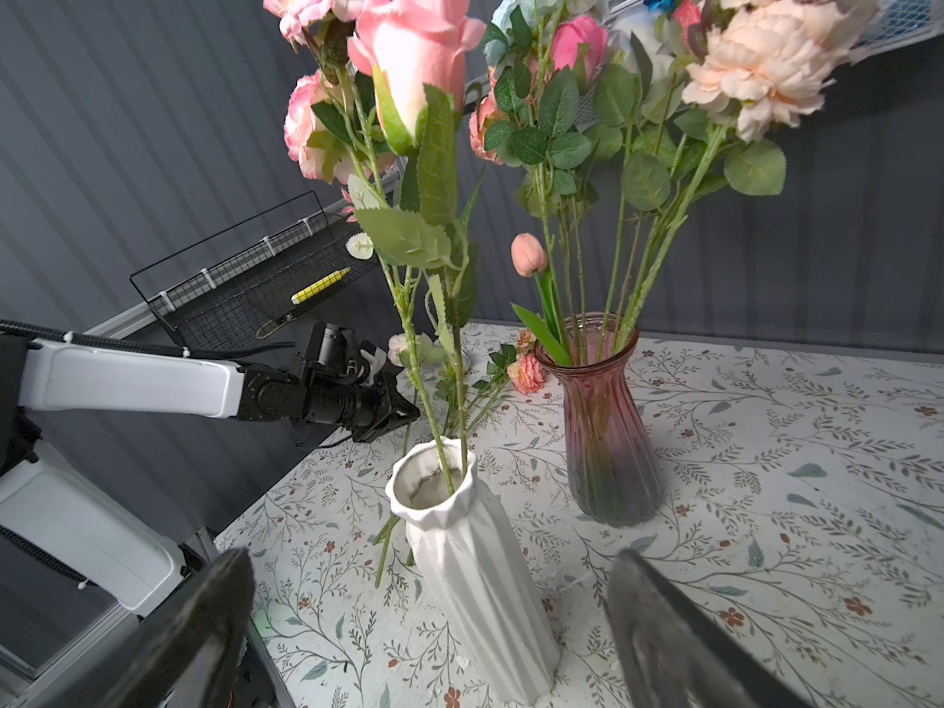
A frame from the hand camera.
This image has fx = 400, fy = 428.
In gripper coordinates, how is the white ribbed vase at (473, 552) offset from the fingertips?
1.3 in to the right, 6.2 in down, 4.9 in forward
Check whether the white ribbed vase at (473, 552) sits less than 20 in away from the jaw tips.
yes
